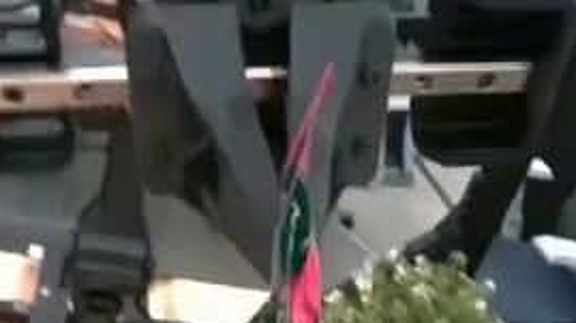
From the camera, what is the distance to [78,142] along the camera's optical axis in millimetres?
221

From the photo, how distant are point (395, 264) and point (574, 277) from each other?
1216mm

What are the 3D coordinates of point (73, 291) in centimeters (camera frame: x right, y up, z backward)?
(-21.2, -13.0, -67.7)

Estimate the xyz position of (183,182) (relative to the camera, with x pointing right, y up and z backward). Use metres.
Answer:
(-0.030, -0.007, -0.202)

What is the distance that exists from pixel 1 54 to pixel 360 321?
1.669ft

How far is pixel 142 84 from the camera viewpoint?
0.629 feet

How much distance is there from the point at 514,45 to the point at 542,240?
57.40 inches

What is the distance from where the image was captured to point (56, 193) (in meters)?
2.250

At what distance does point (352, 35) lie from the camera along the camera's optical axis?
191mm

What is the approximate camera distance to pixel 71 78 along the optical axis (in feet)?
0.663

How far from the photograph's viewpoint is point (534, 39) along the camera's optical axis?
0.709 ft

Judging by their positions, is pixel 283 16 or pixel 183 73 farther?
pixel 283 16

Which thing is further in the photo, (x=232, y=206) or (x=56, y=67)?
(x=56, y=67)

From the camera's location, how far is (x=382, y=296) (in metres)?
0.653

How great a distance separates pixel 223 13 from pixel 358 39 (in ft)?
0.120

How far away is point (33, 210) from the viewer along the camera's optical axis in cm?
211.9

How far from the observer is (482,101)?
0.233 m

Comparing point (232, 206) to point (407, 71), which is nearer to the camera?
point (232, 206)

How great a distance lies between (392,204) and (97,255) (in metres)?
2.923

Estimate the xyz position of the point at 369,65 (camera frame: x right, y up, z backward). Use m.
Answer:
(0.022, 0.026, -0.196)

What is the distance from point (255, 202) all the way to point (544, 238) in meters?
1.536
